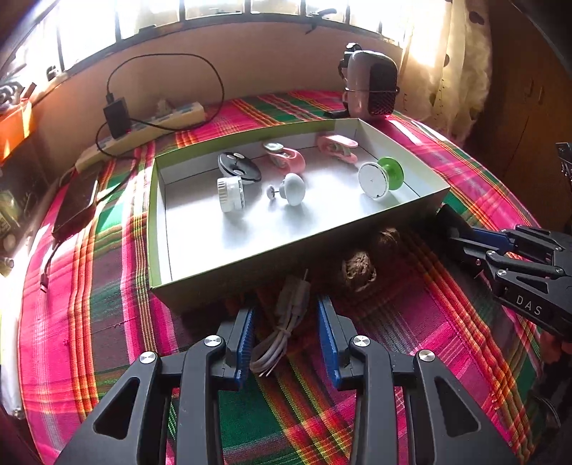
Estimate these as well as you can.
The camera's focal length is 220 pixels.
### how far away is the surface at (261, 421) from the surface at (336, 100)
about 55.1 centimetres

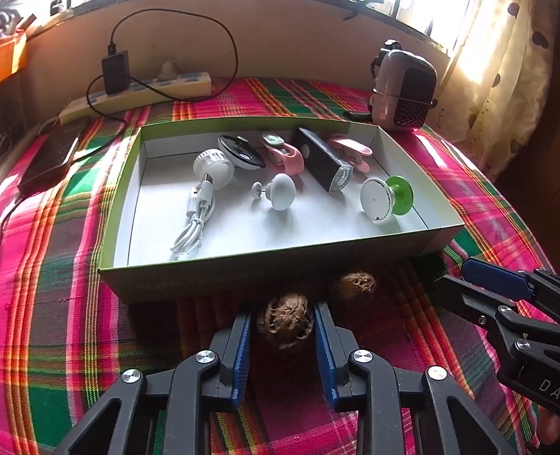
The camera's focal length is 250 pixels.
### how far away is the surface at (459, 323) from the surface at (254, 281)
about 15.0 centimetres

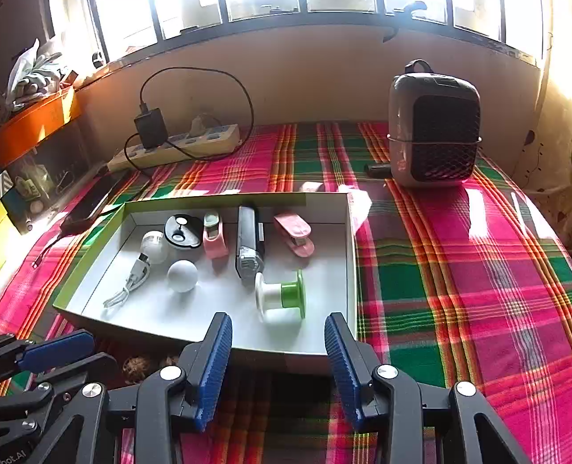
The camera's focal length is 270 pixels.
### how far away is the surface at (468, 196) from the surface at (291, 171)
about 23.2 centimetres

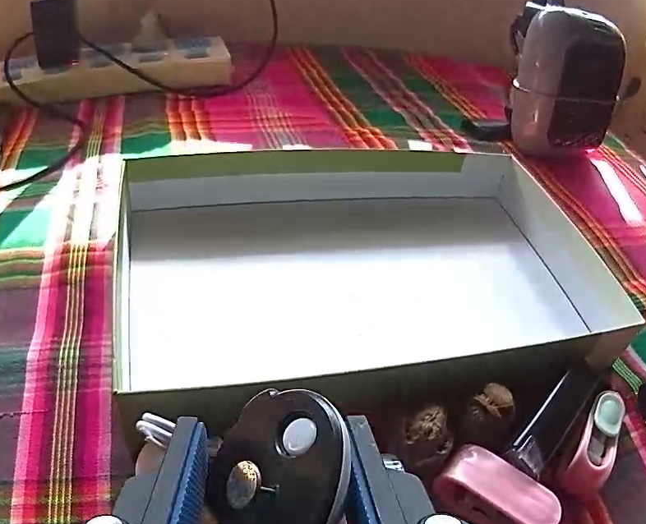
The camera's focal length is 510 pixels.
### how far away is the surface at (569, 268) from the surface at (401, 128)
about 19.2 centimetres

